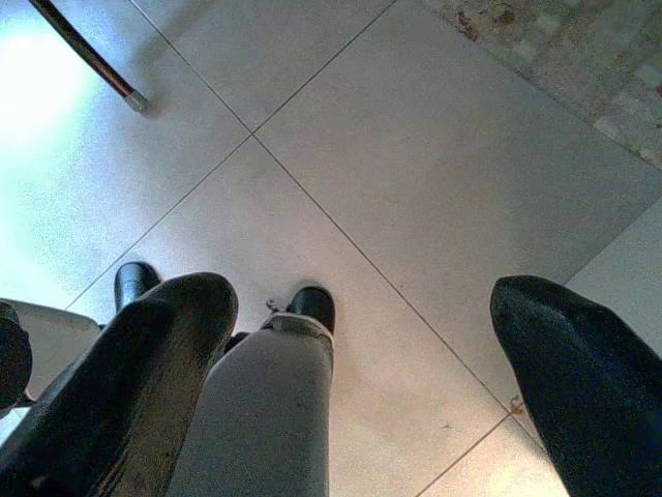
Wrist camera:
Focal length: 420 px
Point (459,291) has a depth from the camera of sixty-three centimetres.
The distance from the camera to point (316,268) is sixty-four centimetres.
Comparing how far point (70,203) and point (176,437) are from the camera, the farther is point (70,203).
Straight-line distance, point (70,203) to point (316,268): forty centimetres.
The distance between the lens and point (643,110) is sixty-four centimetres.
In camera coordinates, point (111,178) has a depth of sixty-six centimetres.
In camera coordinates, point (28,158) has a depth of sixty-seven centimetres.
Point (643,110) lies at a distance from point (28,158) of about ninety-seven centimetres.
